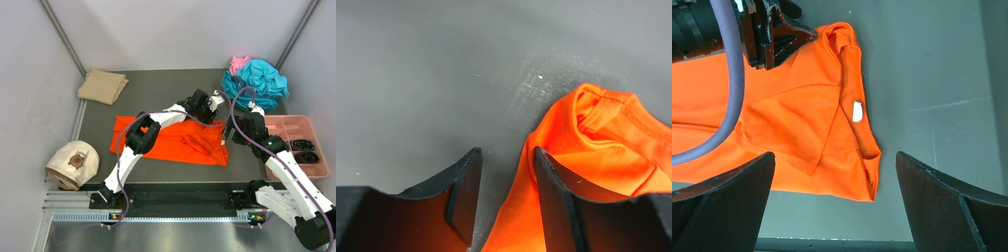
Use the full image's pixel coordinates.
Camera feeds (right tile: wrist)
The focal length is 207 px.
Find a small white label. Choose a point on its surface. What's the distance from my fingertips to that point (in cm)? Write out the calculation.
Where the fingertips would meet: pixel (835, 156), depth ≈ 14.9 cm
Small white label: pixel (856, 111), depth ≈ 28.1 cm
Ahead = object depth - fingertip depth = 28.1 - 14.9 = 13.2 cm
Right of the fingertips ≈ 2.7 cm
Down from the fingertips ≈ -4.2 cm
Total distance = √(ahead² + right² + down²) = √(13.2² + 2.7² + (-4.2)²) = 14.1 cm
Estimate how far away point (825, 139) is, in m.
0.29
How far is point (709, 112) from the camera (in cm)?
35.9
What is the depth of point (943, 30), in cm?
24.9
